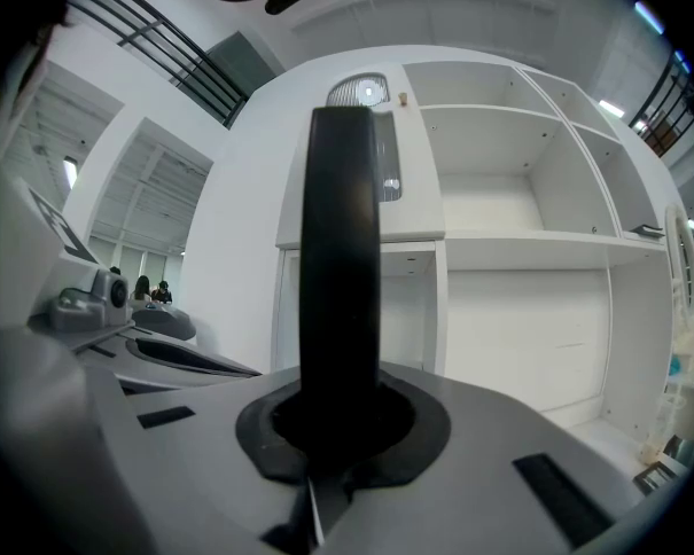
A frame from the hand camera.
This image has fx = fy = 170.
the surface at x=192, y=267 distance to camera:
0.972 m.
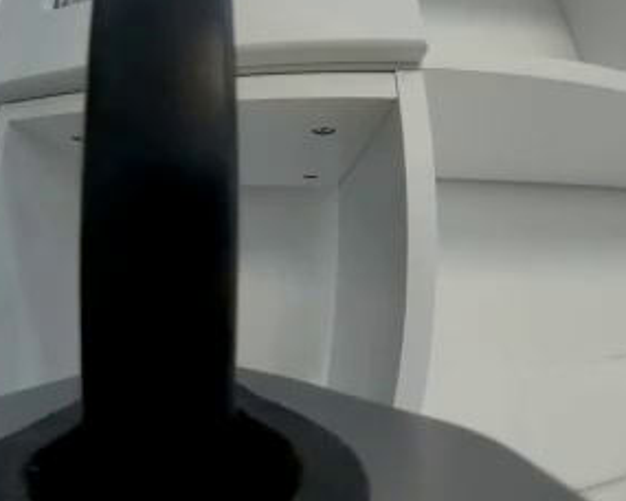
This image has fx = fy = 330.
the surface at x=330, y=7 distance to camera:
0.151 m.
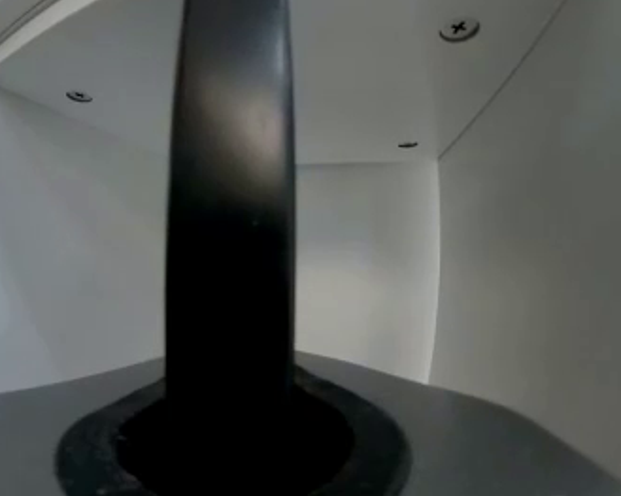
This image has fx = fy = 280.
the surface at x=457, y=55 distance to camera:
0.099 m.
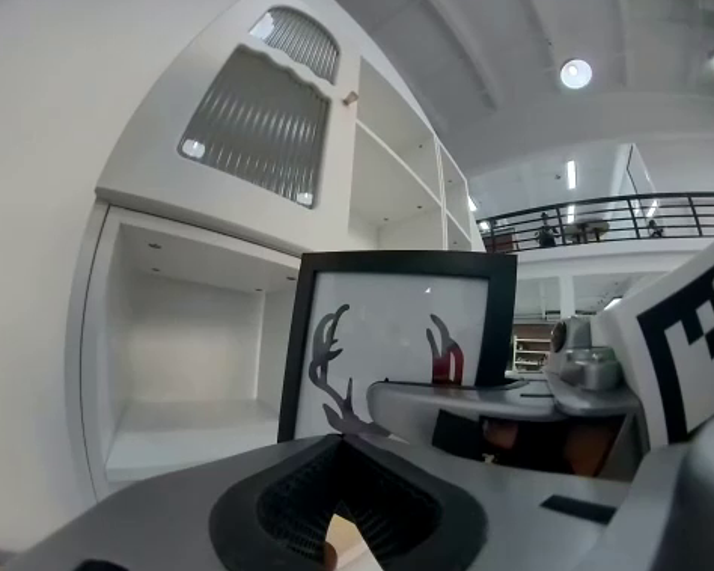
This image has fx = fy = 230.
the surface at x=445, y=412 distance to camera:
0.090 m.
